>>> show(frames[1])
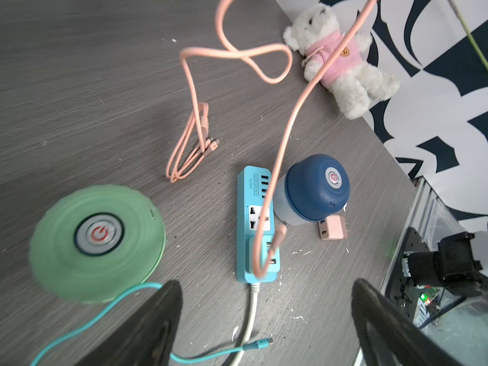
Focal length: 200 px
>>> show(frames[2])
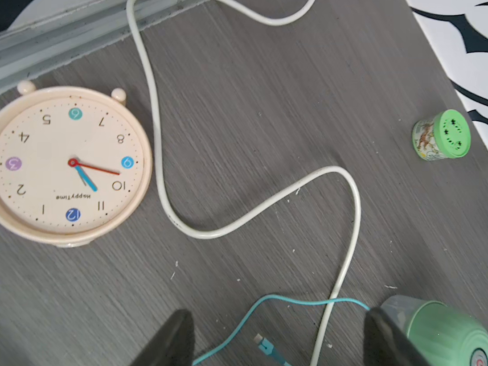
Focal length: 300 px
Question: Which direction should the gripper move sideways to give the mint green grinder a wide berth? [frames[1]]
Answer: right

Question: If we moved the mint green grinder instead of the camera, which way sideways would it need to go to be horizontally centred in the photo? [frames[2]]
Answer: left

